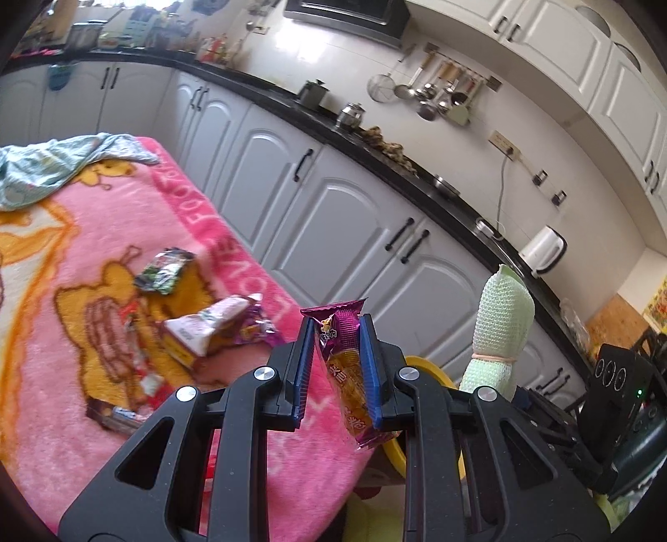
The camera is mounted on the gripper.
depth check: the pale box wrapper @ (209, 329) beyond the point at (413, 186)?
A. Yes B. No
B.
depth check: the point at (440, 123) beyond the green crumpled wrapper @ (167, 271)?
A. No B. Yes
B.
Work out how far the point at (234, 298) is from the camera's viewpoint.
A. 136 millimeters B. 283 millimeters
B.
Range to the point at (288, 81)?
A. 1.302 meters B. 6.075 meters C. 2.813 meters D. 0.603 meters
A.
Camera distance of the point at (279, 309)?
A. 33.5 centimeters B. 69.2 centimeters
A.
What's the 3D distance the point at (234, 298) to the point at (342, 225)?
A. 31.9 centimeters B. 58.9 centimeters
B.
